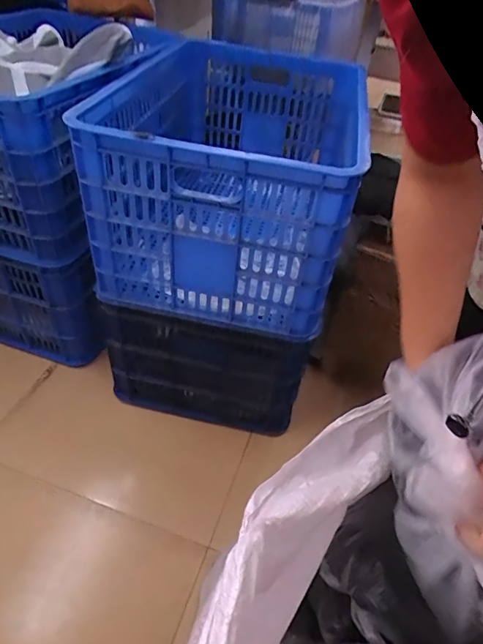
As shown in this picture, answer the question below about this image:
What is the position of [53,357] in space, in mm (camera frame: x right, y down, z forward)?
(-435, 82, 1014)

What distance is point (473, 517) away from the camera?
360mm

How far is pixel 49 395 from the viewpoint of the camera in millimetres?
960

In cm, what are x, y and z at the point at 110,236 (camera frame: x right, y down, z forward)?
(-20.2, -13.1, 67.2)

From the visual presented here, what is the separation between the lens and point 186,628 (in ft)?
2.226

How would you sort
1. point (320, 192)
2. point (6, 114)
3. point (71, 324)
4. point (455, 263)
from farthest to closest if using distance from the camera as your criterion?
1. point (71, 324)
2. point (6, 114)
3. point (320, 192)
4. point (455, 263)

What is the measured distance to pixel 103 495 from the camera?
1000 mm

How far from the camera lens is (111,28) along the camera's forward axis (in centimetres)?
81.4

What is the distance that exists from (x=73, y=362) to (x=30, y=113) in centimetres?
52.9

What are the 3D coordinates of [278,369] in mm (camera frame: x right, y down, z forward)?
(67, 87, 790)

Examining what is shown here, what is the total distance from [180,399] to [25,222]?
1.492 feet

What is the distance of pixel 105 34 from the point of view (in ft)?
2.609

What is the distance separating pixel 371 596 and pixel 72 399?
0.737 meters

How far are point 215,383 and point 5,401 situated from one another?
87.9 cm

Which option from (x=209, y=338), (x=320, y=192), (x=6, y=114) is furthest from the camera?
(x=209, y=338)

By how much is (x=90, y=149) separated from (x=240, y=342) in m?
0.389

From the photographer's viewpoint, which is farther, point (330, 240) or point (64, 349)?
point (64, 349)

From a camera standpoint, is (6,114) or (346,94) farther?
(346,94)

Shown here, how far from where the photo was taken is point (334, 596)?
525 mm

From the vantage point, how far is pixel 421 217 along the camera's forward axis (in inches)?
17.31

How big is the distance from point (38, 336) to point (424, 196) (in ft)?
2.878

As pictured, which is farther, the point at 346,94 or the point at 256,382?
the point at 346,94

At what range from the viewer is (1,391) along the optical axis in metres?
1.379
